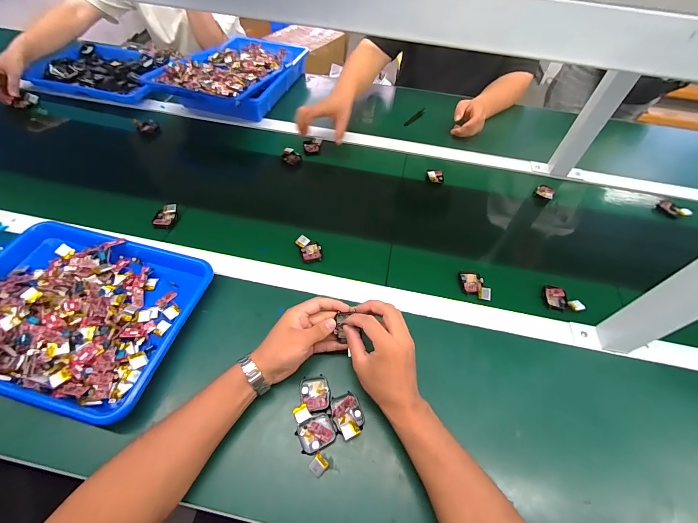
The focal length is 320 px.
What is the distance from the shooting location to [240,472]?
1.244ft

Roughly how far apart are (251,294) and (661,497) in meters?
0.582

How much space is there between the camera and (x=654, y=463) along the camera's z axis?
0.401m

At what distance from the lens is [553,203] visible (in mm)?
1196

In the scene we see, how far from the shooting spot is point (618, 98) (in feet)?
1.953

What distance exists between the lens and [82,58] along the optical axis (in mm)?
872

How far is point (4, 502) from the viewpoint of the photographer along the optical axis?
1.542 feet

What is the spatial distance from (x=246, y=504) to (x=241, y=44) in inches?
43.54

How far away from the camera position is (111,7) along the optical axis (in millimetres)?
927

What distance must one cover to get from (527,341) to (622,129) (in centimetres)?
92.0

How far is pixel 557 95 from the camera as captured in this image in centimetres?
104.7

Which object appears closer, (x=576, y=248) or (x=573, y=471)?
(x=573, y=471)

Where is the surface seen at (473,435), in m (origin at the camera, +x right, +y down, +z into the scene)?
(0.161, 0.227, 0.421)

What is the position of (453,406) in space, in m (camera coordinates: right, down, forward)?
(0.144, 0.199, 0.446)

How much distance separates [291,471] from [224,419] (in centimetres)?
10.1

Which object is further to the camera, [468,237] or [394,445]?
[468,237]

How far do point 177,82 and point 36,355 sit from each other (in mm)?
622

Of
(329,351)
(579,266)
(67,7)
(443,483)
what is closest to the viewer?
(443,483)

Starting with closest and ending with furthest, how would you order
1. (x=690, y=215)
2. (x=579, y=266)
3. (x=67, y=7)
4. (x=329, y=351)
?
(x=329, y=351), (x=690, y=215), (x=67, y=7), (x=579, y=266)

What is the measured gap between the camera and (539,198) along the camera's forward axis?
70.6 centimetres

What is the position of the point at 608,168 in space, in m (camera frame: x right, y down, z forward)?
(0.813, -0.291, 1.018)

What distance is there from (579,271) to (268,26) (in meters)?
2.337

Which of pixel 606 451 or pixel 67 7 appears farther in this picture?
pixel 67 7
